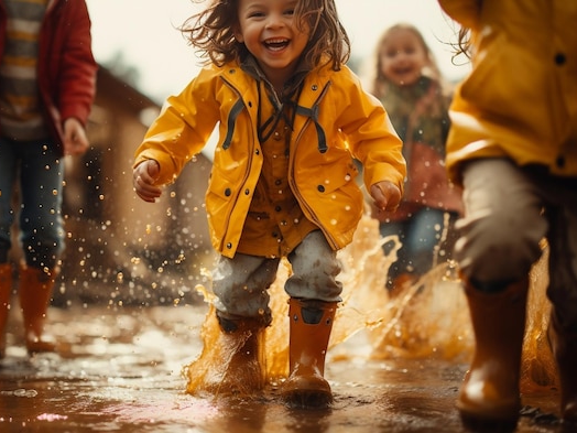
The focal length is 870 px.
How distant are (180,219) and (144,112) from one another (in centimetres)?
155

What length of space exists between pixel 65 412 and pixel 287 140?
1087 mm

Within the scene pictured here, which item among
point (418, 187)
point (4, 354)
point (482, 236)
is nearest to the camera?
point (482, 236)

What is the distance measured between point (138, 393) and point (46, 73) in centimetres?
174

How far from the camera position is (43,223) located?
377 centimetres

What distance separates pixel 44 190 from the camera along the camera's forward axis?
149 inches

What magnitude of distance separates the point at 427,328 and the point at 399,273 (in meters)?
0.51

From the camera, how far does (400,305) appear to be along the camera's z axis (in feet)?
14.8

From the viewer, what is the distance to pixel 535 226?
1.87m

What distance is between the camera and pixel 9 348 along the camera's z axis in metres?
3.91

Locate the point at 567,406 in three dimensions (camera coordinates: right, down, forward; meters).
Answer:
(0.67, 0.46, 2.11)

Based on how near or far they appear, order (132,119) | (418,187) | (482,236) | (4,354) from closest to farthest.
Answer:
1. (482,236)
2. (4,354)
3. (418,187)
4. (132,119)

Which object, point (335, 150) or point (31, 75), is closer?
point (335, 150)

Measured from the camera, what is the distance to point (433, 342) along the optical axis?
4.23 metres

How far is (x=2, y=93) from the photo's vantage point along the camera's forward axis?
3.78 metres

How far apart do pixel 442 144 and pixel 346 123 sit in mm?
2149

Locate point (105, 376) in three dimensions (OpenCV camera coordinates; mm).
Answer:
(-662, 576, 3137)

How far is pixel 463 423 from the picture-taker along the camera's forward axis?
194 centimetres

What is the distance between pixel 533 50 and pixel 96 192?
24.8 ft

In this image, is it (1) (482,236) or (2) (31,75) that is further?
(2) (31,75)

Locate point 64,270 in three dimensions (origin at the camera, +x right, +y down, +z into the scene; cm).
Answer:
(-191, 46, 741)

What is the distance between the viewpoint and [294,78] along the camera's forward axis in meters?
2.82
